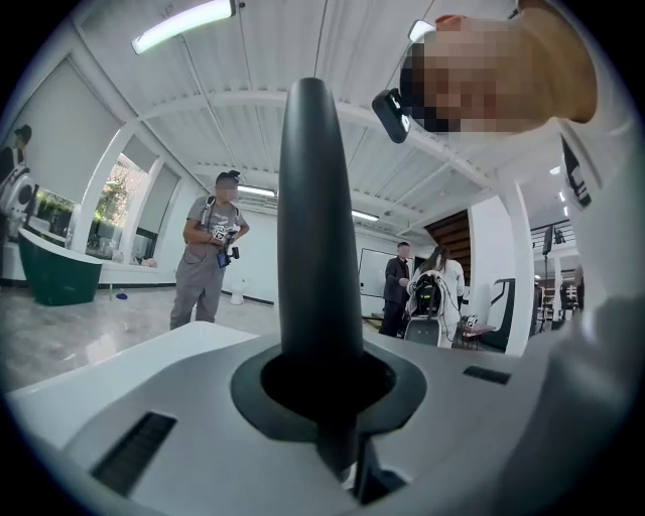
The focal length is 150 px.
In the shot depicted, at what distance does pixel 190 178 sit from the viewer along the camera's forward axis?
2.79 metres

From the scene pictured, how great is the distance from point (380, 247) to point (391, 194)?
1983 millimetres

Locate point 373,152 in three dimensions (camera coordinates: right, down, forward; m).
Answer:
(0.754, -1.493, 1.941)

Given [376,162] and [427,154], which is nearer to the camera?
[427,154]

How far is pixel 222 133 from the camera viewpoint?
1.60 m

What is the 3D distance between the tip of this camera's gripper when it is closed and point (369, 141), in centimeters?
238.2

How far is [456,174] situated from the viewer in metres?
1.78

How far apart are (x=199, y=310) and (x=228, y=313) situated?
1.67 meters

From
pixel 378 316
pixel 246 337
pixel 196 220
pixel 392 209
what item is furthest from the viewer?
pixel 378 316

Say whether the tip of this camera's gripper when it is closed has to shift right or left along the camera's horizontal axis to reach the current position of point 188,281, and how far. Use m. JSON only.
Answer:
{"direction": "left", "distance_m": 1.030}

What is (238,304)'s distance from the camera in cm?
319.7

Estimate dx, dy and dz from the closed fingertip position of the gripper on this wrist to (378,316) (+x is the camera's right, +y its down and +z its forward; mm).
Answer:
(1602, 1754, 3920)

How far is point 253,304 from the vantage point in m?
3.51

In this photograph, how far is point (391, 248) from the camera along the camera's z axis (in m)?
4.53

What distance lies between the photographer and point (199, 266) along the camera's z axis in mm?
994

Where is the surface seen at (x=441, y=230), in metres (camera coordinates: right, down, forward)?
(2.926, -0.578, 3.144)

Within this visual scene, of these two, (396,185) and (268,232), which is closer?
(396,185)

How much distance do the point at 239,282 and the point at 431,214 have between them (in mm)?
4690

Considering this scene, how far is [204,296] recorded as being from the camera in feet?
3.47

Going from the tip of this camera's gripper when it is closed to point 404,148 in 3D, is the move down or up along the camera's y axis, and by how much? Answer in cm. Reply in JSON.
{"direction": "up", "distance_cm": 151.4}

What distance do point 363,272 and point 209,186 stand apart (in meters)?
4.37

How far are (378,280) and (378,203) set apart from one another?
1630mm

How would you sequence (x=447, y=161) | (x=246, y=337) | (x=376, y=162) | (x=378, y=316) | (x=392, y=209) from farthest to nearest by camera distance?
(x=378, y=316) → (x=392, y=209) → (x=376, y=162) → (x=447, y=161) → (x=246, y=337)

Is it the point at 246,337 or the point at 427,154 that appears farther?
the point at 427,154

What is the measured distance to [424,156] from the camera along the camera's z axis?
1.72 meters

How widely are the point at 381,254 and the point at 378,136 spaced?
80.33 inches

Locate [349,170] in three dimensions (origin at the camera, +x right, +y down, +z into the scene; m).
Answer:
(0.473, -1.457, 2.453)
